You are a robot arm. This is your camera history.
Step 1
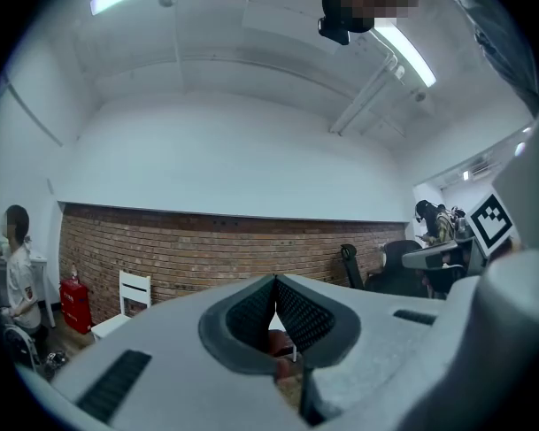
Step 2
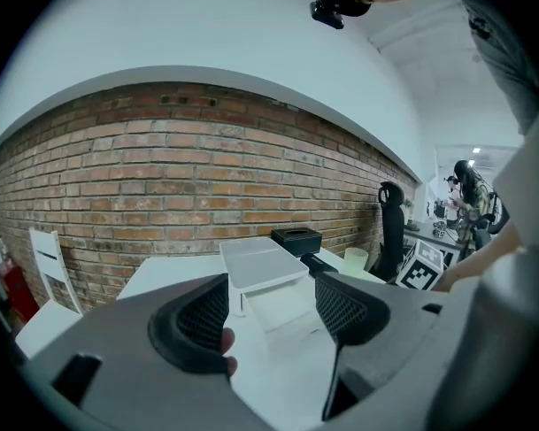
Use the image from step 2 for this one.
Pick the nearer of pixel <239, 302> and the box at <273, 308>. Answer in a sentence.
Looking at pixel <239, 302> and the box at <273, 308>, what sits nearer the lens is pixel <239, 302>.
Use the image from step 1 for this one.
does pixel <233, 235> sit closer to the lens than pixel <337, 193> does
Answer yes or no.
Yes
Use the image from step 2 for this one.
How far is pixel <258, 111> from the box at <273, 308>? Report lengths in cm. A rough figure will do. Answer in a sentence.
The distance separating pixel <258, 111> and the box at <273, 308> is roughly 69 cm.
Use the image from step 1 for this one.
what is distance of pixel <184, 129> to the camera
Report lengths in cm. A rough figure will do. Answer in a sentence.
Pixel <184, 129> sits 109 cm from the camera.
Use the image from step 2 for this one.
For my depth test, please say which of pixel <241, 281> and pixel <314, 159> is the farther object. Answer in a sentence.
Between pixel <241, 281> and pixel <314, 159>, the more distant from the lens is pixel <314, 159>.
